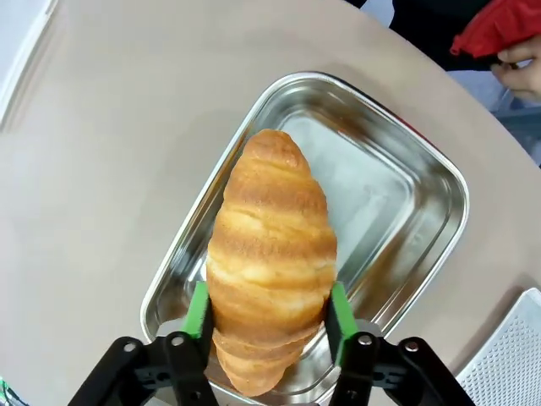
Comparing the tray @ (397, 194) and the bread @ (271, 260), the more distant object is the tray.
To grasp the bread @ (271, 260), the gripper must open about 55mm.
